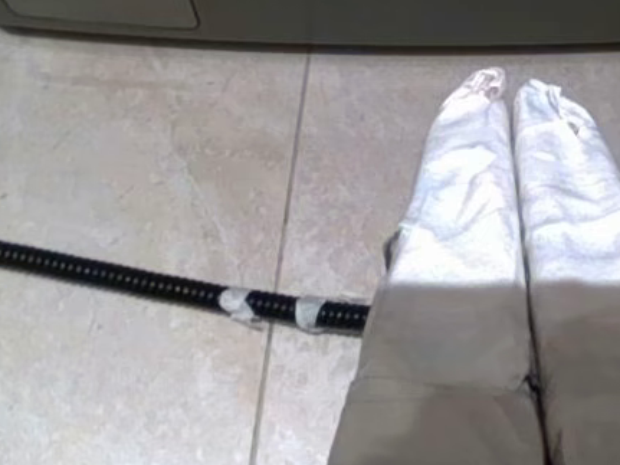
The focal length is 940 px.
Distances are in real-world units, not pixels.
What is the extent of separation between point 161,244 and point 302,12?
0.22m

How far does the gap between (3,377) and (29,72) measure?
0.27m

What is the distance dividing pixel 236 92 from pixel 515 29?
0.804ft

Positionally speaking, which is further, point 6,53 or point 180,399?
point 6,53

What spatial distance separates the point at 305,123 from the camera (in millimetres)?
816

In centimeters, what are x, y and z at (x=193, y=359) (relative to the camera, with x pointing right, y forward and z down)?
(-8.6, 74.8, 9.5)

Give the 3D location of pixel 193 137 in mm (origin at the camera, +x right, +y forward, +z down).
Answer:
(-96, 819, -81)

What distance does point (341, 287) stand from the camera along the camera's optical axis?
2.489ft

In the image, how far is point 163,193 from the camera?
2.631 feet

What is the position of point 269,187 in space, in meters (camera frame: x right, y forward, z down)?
(-0.031, 0.797, -0.038)

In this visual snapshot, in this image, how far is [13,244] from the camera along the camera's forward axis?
784mm

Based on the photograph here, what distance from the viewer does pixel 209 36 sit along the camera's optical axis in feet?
2.68

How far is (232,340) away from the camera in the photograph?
751 mm

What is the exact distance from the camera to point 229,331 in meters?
0.75

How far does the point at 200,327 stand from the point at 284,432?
0.345 ft

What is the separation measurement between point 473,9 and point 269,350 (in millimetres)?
314

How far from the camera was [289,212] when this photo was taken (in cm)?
78.6

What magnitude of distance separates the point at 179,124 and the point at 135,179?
59 mm

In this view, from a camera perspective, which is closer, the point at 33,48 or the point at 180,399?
the point at 180,399

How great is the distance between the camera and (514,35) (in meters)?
0.78
